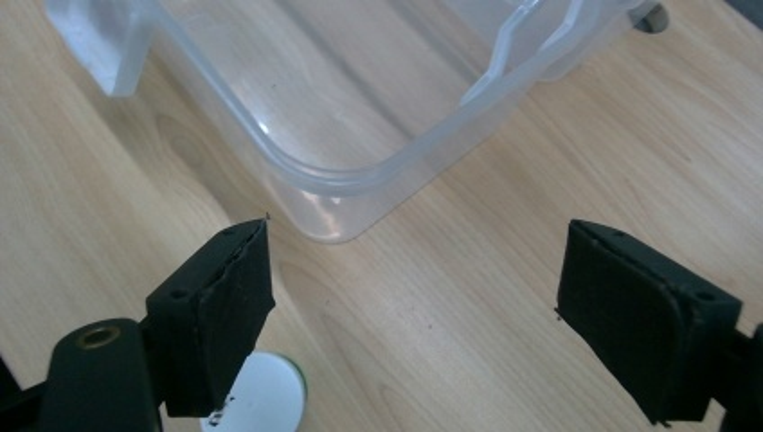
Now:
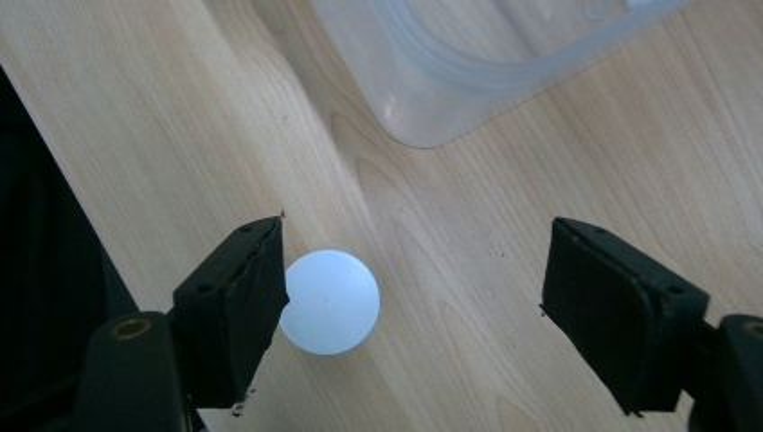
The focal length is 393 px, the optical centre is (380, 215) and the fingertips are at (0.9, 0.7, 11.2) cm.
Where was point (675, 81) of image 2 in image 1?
[543, 150]
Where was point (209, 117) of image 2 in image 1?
[136, 249]
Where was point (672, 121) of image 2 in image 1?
[549, 182]
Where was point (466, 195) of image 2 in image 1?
[385, 277]
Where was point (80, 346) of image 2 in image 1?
out of view
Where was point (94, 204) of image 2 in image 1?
[17, 354]
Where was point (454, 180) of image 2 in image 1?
[371, 266]
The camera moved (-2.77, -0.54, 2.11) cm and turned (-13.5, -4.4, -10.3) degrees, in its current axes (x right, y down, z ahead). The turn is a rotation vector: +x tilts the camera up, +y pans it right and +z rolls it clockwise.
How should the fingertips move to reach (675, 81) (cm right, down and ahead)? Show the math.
Match in image 1: (543, 150)
Lens distortion: small
Without the rotation = (543, 150) rotated by (13.5, 4.4, 10.3) degrees = (610, 82)
Disparity in x = 610 - 675 = -65 px
Pixels from centre = 610 - 380 = 230 px
Depth = (focal length * move right - pixels from centre * move ahead) / disparity = (393 * (-2.77) - 230 * 2.11) / (-65) = (-1088.61 - 485.3) / (-65) = -1573.91 / (-65) = 24.2 cm
Right of the camera ~ 18.4 cm
Down from the camera ~ -8.4 cm
From the fingertips = (right, down, depth) - fingertips = (18.4, -8.4, 24.2) - (0.9, 0.7, 11.2) = (17.5, -9.1, 13.0) cm
Is that point where the fingertips would close? no
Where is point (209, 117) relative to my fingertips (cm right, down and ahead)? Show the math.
Match in image 1: (136, 249)
Lens distortion: small
Without the rotation = (136, 249) rotated by (13.5, 4.4, 10.3) degrees = (178, 116)
Disparity in x = 178 - 209 = -31 px
Pixels from centre = 178 - 380 = -202 px
Depth = (focal length * move right - pixels from centre * move ahead) / disparity = (393 * (-2.77) - (-202) * 2.11) / (-31) = (-1088.61 - (-426.22)) / (-31) = -662.39 / (-31) = 21.4 cm
Right of the camera = (x - centre x) * depth / focal length = (209 - 380) * 21.4 / 393 = -9.3 cm
Down from the camera = (y - centre y) * depth / focal length = (117 - 215) * 21.4 / 393 = -5.3 cm
From the fingertips = (right, down, depth) - fingertips = (-9.3, -5.3, 21.4) - (0.9, 0.7, 11.2) = (-10.2, -6.0, 10.2) cm
Is that point where the fingertips would close? no
